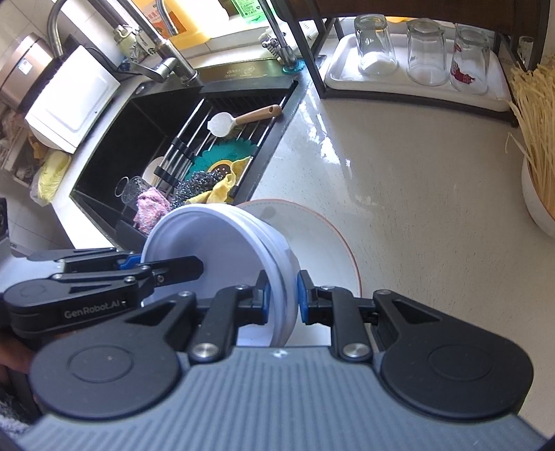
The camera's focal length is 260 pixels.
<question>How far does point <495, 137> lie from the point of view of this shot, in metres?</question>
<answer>0.222m, roughly.</answer>
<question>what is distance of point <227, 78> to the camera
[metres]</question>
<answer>The camera is 0.472m from point <227, 78>.</answer>
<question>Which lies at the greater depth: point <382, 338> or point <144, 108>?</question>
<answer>Probably point <144, 108>.</answer>
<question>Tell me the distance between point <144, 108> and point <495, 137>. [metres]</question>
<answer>It's about 0.913m.</answer>
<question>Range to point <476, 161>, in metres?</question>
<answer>About 0.225m from the camera.</answer>
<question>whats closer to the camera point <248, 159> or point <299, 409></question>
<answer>Point <299, 409>, it seems.</answer>
